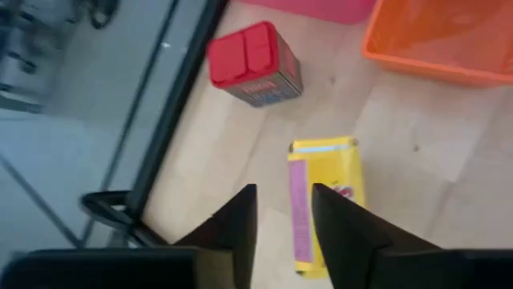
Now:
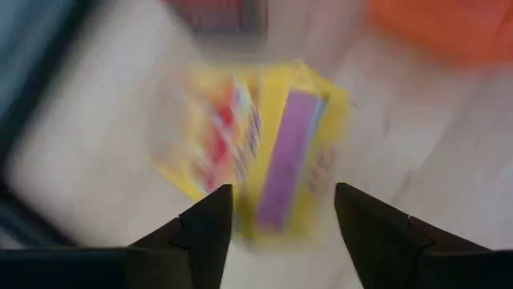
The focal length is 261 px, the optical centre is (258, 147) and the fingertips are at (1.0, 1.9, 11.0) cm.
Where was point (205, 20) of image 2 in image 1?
[259, 99]
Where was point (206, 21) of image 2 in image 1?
[260, 100]
